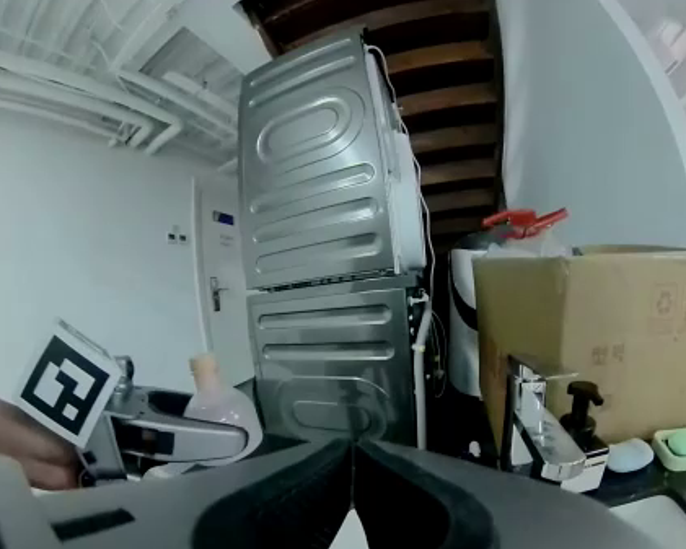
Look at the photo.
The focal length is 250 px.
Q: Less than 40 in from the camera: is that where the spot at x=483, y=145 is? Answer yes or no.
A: no
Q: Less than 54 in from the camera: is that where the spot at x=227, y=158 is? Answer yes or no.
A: no
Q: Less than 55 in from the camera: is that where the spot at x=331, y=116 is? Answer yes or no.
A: yes
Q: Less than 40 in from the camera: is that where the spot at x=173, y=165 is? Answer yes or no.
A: no
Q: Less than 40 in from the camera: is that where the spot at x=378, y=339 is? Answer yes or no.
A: yes
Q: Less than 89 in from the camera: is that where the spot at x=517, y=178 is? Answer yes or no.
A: yes
